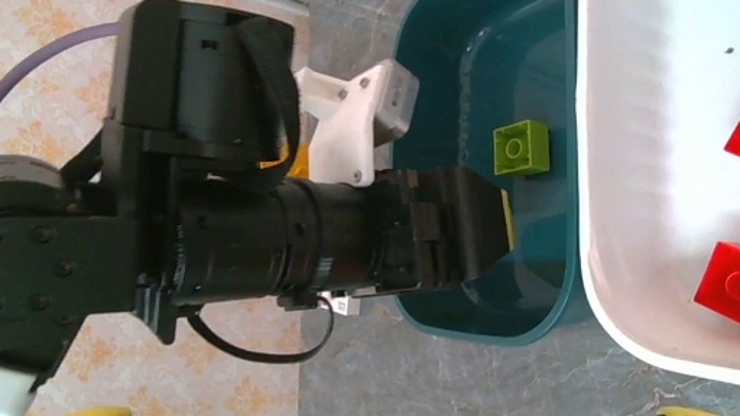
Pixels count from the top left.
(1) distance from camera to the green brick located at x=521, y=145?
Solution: 0.368 m.
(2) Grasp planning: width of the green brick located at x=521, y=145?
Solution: 0.037 m.
